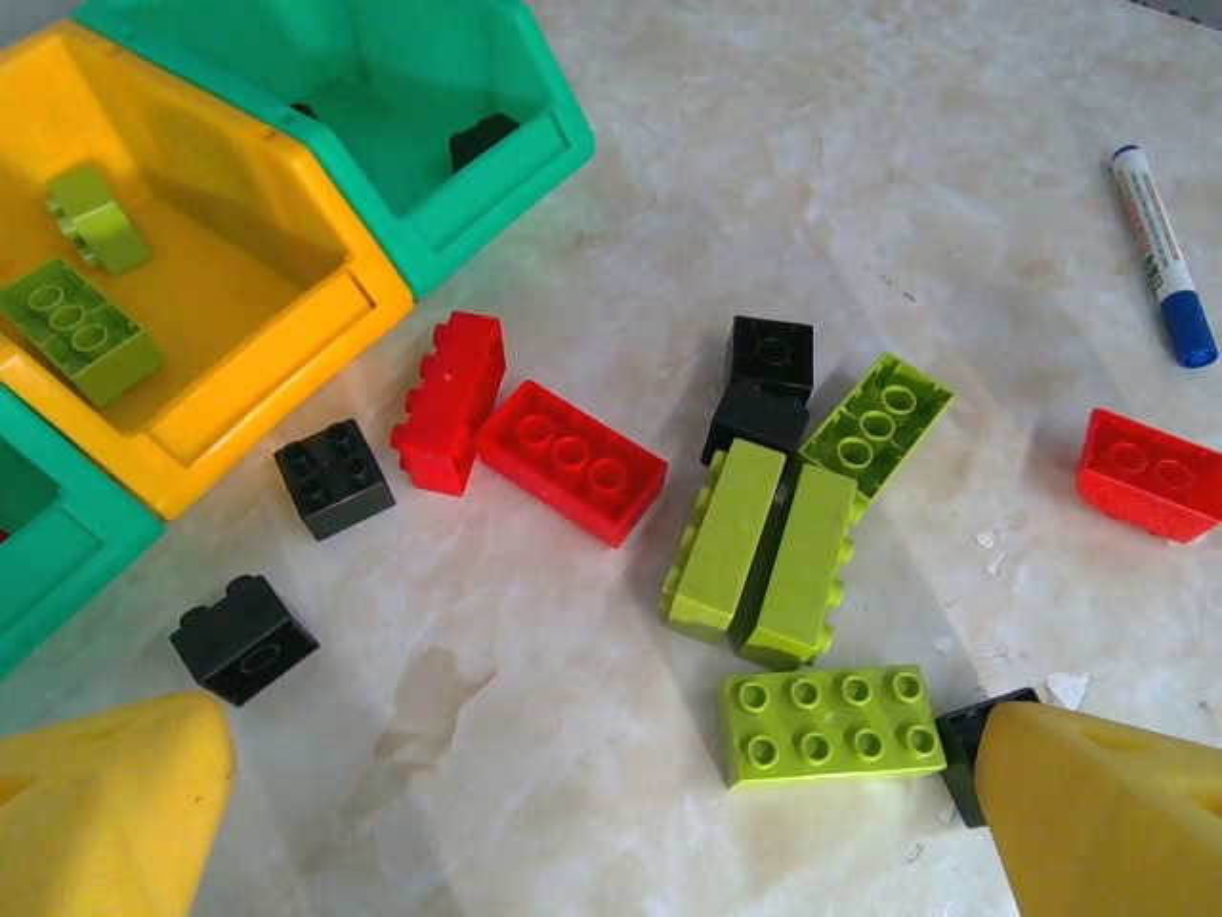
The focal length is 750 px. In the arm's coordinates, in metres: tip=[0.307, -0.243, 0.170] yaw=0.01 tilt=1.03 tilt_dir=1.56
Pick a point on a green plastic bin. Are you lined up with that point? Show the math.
Green plastic bin: at (396, 75)
Where the gripper would land if lowered straight down: (584, 860)
Gap right in the picture ≈ -0.102 m
Gap up in the picture ≈ 0.350 m
Picture right, in the arm's axes = (cos(yaw), sin(yaw)) = (cos(0.01), sin(0.01)) = (1.000, 0.010)
Picture up, in the arm's axes = (-sin(yaw), cos(yaw)) = (-0.010, 1.000)
Move = gap right × picture right + gap up × picture up = -0.102 × (1.000, 0.010) + 0.350 × (-0.010, 1.000) = (-0.105, 0.349) m
Goal = tip + move = (0.307, -0.243) + (-0.105, 0.349) = (0.202, 0.106) m
Length of the move = √((-0.105)² + 0.349²) = 0.364 m
Lined up (within 0.02 m)? 0.364 ≥ 0.02, so no
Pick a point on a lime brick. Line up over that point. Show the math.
Lime brick: at (854, 725)
Where the gripper would land if lowered straight down: (584, 860)
Gap right in the picture ≈ 0.081 m
Gap up in the picture ≈ 0.035 m
Picture right, in the arm's axes = (cos(yaw), sin(yaw)) = (cos(0.01), sin(0.01)) = (1.000, 0.010)
Picture up, in the arm's axes = (-sin(yaw), cos(yaw)) = (-0.010, 1.000)
Move = gap right × picture right + gap up × picture up = 0.081 × (1.000, 0.010) + 0.035 × (-0.010, 1.000) = (0.081, 0.036) m
Goal = tip + move = (0.307, -0.243) + (0.081, 0.036) = (0.388, -0.207) m
Length of the move = √(0.081² + 0.036²) = 0.089 m
Lined up before the move (within 0.02 m)? 0.089 ≥ 0.02, so no
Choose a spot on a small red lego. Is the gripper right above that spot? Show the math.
Small red lego: at (548, 447)
Where the gripper would land if lowered straight down: (584, 860)
Gap right in the picture ≈ -0.016 m
Gap up in the picture ≈ 0.132 m
Picture right, in the arm's axes = (cos(yaw), sin(yaw)) = (cos(0.01), sin(0.01)) = (1.000, 0.010)
Picture up, in the arm's axes = (-sin(yaw), cos(yaw)) = (-0.010, 1.000)
Move = gap right × picture right + gap up × picture up = -0.016 × (1.000, 0.010) + 0.132 × (-0.010, 1.000) = (-0.017, 0.132) m
Goal = tip + move = (0.307, -0.243) + (-0.017, 0.132) = (0.290, -0.111) m
Length of the move = √((-0.017)² + 0.132²) = 0.133 m
Lined up (within 0.02 m)? 0.133 ≥ 0.02, so no
